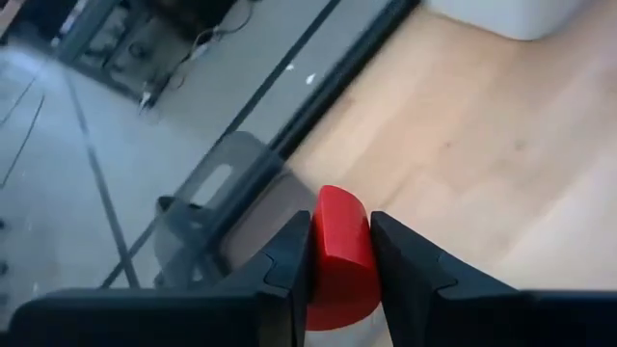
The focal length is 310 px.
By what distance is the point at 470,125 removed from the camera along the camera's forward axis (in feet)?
0.843

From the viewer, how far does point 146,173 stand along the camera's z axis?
1.968 metres

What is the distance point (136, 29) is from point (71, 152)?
3.823ft

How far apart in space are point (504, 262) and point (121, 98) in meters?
2.873

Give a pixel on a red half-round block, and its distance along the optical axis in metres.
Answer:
[342,253], 0.083 metres

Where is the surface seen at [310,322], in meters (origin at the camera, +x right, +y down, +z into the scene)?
(0.000, 0.044, 0.093)

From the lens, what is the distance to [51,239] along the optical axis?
7.529 ft

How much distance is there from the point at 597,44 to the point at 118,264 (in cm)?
215.0

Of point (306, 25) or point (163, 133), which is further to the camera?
point (163, 133)

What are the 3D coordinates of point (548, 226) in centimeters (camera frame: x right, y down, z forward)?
(16.1, 3.4, 21.0)

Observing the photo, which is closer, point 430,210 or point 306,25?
point 430,210

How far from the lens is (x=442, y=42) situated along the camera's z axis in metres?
0.295

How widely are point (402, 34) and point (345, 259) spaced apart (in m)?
0.304

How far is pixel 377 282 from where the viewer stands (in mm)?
86

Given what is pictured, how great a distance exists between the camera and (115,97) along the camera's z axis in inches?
99.87

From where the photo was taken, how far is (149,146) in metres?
2.051

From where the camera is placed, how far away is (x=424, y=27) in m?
0.310

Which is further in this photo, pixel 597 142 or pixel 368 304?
pixel 597 142
